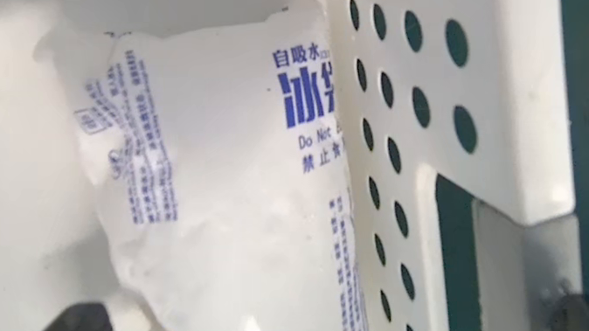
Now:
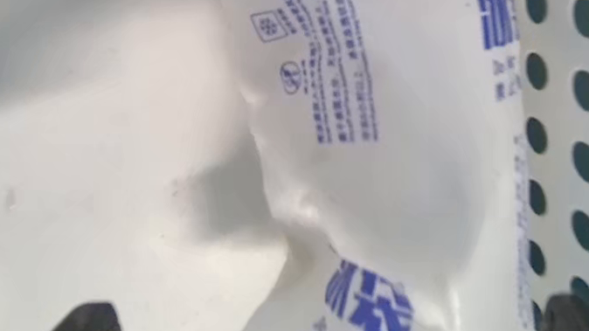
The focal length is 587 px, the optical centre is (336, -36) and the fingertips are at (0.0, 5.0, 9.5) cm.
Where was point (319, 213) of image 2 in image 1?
[141, 286]
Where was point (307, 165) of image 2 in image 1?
[128, 243]
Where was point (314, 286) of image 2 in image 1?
out of view
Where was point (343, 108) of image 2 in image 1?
[149, 192]
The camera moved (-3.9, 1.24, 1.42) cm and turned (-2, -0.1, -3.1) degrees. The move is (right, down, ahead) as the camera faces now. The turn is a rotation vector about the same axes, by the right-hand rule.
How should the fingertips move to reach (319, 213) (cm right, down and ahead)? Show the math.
Same point in image 1: (141, 286)
Lens distortion: small
Corrected for the turn = (141, 286) rotated by (2, 0.1, 3.1) degrees = (129, 249)
Shift in x = 129 - 319 = -190 px
Pixels from centre = 129 - 336 = -207 px
Depth = (focal length * move right - pixels from centre * move ahead) / shift = (587 * (-3.9) - (-207) * 1.42) / (-190) = (-2289.3 - (-293.94)) / (-190) = -1995.36 / (-190) = 10.5 cm
Right of the camera ~ -0.3 cm
Down from the camera ~ 4.2 cm
From the fingertips = (right, down, depth) - fingertips = (-0.3, 4.2, 10.5) - (0.0, 5.0, 9.5) = (-0.3, -0.8, 1.0) cm
Between the fingers? maybe
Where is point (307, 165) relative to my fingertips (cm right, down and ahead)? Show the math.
Same point in image 1: (128, 243)
Lens distortion: small
Corrected for the turn = (128, 243) rotated by (2, 0.1, 3.1) degrees = (118, 207)
Shift in x = 118 - 307 = -189 px
Pixels from centre = 118 - 336 = -218 px
Depth = (focal length * move right - pixels from centre * move ahead) / shift = (587 * (-3.9) - (-218) * 1.42) / (-189) = (-2289.3 - (-309.56)) / (-189) = -1979.74 / (-189) = 10.5 cm
Right of the camera ~ -0.5 cm
Down from the camera ~ 3.4 cm
From the fingertips = (right, down, depth) - fingertips = (-0.5, 3.4, 10.5) - (0.0, 5.0, 9.5) = (-0.5, -1.6, 1.0) cm
Between the fingers? no
